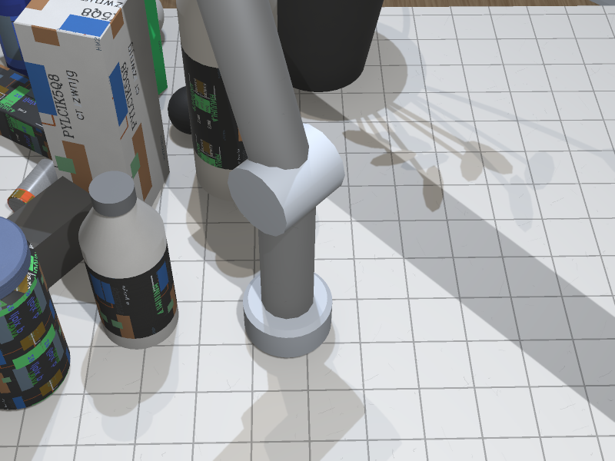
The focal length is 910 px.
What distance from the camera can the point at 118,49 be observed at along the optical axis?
2.161ft

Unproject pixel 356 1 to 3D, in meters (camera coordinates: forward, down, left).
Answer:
(0.807, -0.202, -0.043)

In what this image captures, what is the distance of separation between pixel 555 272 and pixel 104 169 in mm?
378

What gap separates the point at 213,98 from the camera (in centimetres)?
71.8

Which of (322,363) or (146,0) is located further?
(146,0)

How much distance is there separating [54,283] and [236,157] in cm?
18.1

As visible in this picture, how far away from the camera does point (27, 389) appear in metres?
0.650

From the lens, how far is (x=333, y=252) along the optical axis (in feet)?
2.527

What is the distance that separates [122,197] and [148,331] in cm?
13.2

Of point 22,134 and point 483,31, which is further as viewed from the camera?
point 483,31

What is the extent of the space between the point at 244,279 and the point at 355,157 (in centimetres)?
17.1

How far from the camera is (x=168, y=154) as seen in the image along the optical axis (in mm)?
844

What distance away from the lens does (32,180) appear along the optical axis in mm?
785

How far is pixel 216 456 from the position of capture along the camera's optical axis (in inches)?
25.56

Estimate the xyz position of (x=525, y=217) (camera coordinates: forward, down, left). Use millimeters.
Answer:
(798, -12, -190)

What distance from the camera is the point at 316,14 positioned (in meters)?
0.809

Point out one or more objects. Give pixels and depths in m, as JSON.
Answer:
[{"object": "box", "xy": [96, 90], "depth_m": 0.665}, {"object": "bottle", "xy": [128, 263], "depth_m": 0.627}]
